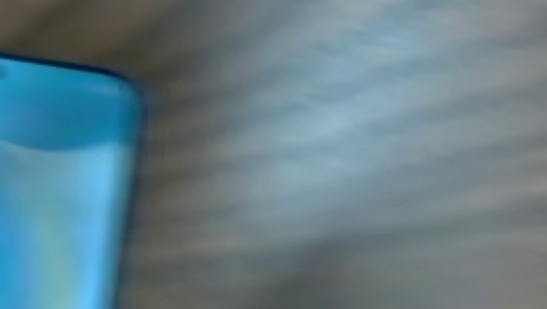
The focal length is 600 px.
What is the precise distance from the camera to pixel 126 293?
159mm

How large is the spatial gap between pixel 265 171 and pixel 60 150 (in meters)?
0.053

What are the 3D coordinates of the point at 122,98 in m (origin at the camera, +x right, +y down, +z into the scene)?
(-0.038, -0.014, 0.150)

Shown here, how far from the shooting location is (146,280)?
15.9 cm

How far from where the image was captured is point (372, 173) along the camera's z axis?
16.4 cm

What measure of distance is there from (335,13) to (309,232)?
0.192ft

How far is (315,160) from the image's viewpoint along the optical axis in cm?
16.2

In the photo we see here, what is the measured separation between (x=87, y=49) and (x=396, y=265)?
0.331 ft

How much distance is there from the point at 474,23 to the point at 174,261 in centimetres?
10.3

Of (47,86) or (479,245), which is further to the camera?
(479,245)

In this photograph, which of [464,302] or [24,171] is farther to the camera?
[464,302]

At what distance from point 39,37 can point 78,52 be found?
0.011m

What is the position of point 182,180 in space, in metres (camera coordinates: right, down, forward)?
(-0.025, 0.007, 0.159)

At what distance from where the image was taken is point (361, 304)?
16.5 cm

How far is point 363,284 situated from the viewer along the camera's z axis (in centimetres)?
16.5

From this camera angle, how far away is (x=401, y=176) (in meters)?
0.165

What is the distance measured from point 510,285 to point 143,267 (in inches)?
3.96

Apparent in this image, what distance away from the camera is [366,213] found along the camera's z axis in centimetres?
16.4

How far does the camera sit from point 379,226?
0.165 m

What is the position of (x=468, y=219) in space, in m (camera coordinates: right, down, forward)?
(0.053, 0.018, 0.167)
